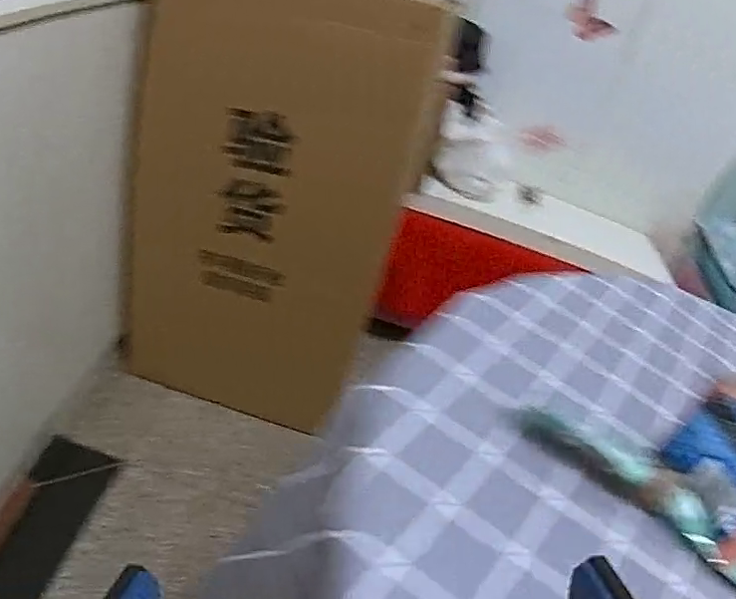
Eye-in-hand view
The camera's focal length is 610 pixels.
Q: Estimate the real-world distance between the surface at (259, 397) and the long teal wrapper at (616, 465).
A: About 99.0 cm.
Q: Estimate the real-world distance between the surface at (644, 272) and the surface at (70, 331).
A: About 123.9 cm.
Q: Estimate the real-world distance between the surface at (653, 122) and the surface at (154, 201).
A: About 122.6 cm.
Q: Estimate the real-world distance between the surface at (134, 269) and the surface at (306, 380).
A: About 38.6 cm.
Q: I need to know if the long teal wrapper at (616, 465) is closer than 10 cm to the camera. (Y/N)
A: N.
